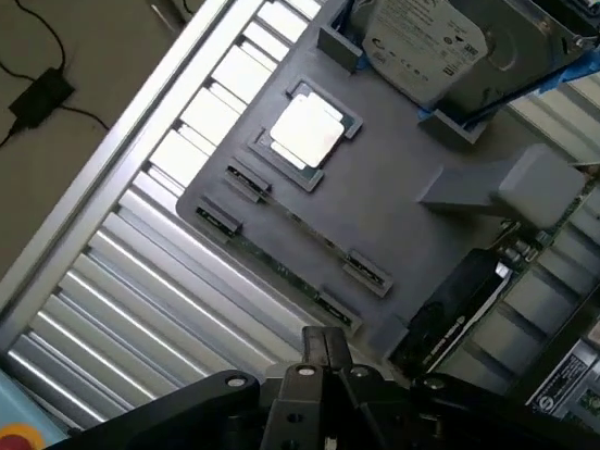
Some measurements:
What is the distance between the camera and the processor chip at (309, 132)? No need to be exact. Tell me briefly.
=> Approximately 0.30 meters.
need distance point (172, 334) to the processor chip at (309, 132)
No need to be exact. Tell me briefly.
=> About 0.19 meters, straight-line.
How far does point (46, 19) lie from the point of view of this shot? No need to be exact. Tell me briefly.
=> It's roughly 1.13 meters from the lens.
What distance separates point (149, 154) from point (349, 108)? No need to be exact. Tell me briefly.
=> Somewhere around 0.16 meters.
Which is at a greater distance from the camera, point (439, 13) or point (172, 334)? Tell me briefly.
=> The more distant is point (172, 334).
